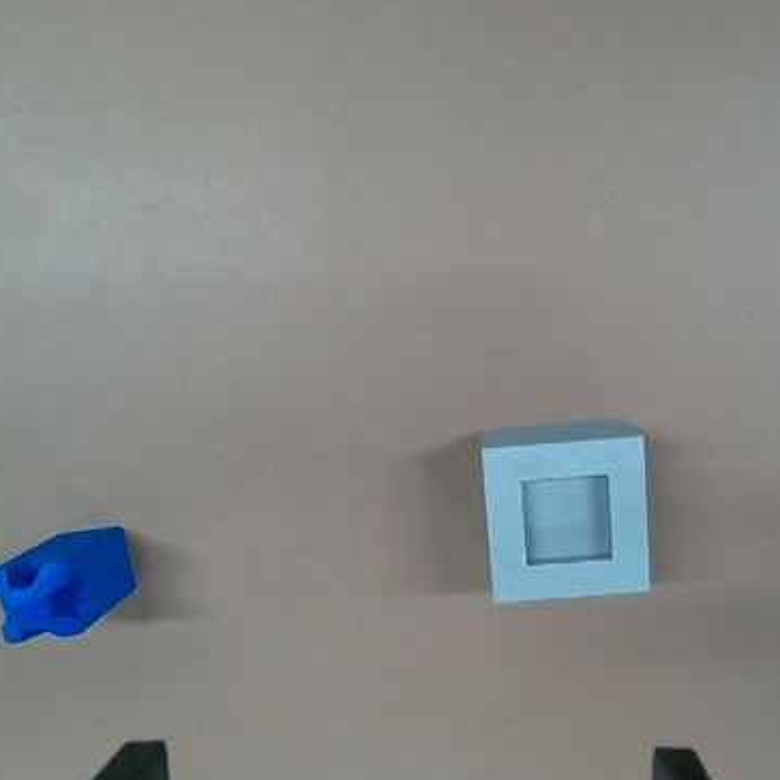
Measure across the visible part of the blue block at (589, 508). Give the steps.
Physical span: about 9.1 cm
Edges: (486, 516), (646, 504)
Apparent span = sqrt((646 - 486)^2 + (516 - 504)^2) = 160 px
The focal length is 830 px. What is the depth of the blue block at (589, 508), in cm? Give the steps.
Depth = focal length * physical span / apparent span = 830 * 9.1 / 160 = 47.2 cm
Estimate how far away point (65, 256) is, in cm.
51.6
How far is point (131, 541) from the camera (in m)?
0.547
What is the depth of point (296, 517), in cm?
54.6
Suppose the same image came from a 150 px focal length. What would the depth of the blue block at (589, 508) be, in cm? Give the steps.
Depth = focal length * physical span / apparent span = 150 * 9.1 / 160 = 8.5 cm
